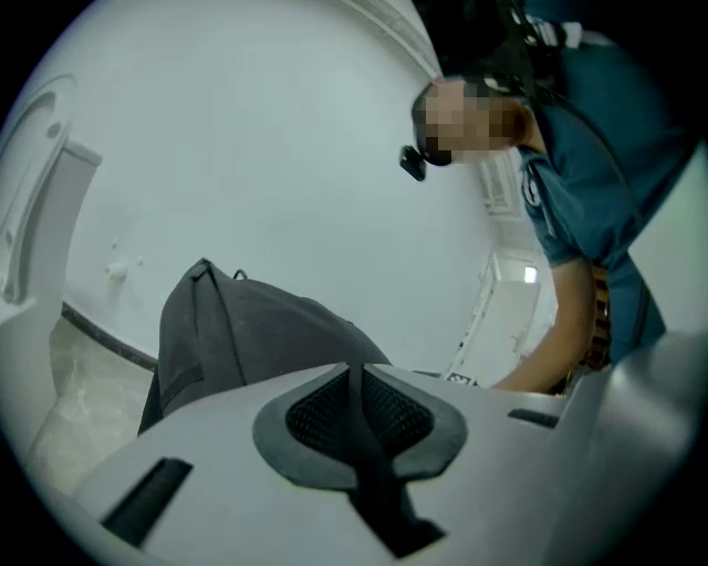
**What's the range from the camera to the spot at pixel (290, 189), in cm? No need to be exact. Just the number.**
63

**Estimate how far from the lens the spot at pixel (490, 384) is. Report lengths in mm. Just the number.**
1944

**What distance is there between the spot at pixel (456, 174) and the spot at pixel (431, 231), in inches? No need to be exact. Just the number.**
29

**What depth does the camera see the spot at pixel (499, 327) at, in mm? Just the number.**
2241

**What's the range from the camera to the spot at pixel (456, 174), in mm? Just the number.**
1273

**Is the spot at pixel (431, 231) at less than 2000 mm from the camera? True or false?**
true

